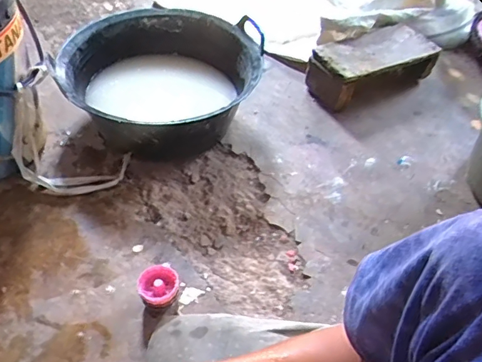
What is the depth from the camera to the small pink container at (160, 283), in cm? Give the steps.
Opposite edges: (159, 264), (159, 308)
Actual size across the view ≈ 7.3 cm
Size in pixels = 308 - 264 = 44 px
Focal length ≈ 470 px
Distance = focal length * actual size / size in pixels = 470 * 7.3 / 44 = 78.0 cm
